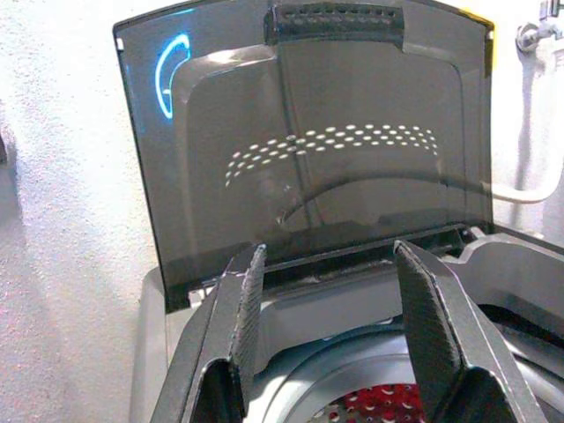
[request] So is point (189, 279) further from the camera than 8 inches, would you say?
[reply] yes
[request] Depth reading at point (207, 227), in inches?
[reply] about 14.7 inches
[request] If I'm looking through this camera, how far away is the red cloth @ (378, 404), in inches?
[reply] about 22.4 inches
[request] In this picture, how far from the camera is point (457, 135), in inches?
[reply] about 17.8 inches
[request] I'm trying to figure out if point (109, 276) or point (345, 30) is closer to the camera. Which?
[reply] point (345, 30)
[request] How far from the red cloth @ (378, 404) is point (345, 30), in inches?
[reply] about 21.5 inches
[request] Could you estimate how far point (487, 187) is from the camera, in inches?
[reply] about 18.8 inches
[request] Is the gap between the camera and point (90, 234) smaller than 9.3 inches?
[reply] no
